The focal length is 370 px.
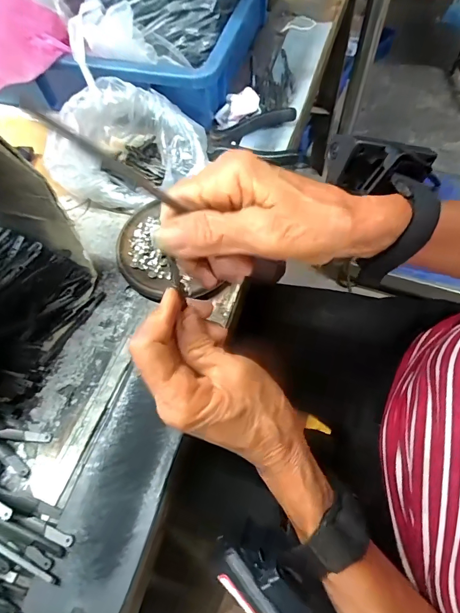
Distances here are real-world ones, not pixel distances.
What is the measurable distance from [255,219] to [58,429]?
219 mm

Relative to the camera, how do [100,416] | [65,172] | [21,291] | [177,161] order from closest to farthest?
[100,416] → [21,291] → [65,172] → [177,161]

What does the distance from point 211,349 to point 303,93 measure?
1.223 ft

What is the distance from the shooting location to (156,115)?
37.8cm

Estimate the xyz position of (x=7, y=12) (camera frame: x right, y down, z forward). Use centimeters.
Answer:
(-21.3, -28.2, 35.7)

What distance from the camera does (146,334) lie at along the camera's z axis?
0.187 metres

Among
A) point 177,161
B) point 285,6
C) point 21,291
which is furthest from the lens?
point 285,6

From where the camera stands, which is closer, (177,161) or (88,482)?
(88,482)

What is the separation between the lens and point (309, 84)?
0.451m

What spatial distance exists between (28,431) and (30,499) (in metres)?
0.048

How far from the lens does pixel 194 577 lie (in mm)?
740

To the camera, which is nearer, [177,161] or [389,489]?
[389,489]

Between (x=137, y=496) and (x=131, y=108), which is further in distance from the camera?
(x=131, y=108)

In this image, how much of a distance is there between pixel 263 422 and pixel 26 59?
0.406 m

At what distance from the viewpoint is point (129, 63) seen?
375 millimetres

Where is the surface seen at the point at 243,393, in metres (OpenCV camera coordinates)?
(0.007, 0.047, 0.197)

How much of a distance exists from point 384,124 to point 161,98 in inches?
49.54

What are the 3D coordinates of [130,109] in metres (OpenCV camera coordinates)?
(-0.097, -0.192, 0.364)

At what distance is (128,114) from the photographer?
1.208 ft

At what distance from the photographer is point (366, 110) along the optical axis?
1.385 metres

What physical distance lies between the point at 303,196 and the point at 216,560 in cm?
82.4

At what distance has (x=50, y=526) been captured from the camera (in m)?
0.234

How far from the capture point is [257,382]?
0.201 meters
